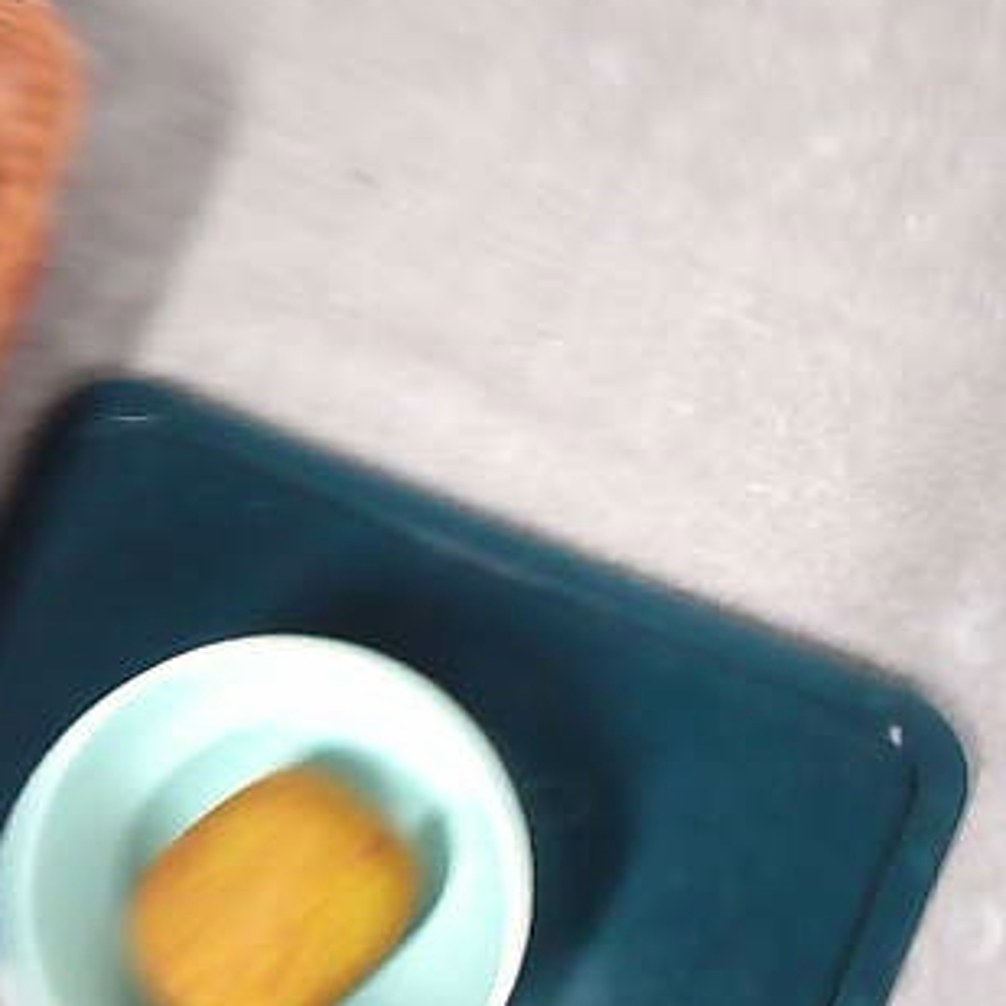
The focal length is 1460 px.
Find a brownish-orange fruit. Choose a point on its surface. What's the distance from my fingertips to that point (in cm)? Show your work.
Where the fingertips would meet: pixel (523, 1005), depth ≈ 12.3 cm
Brownish-orange fruit: pixel (275, 906), depth ≈ 34.6 cm
Ahead = object depth − fingertip depth = 34.6 − 12.3 = 22.3 cm
Right of the fingertips ≈ -5.7 cm
Down from the fingertips ≈ 3.0 cm
Straight-line distance = √(ahead² + right² + down²) = √(22.3² + (-5.7)² + 3.0²) = 23.2 cm
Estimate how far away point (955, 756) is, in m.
0.374
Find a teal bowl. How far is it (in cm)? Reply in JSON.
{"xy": [66, 890], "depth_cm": 34.8}
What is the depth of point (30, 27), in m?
0.355
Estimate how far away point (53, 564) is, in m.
0.405
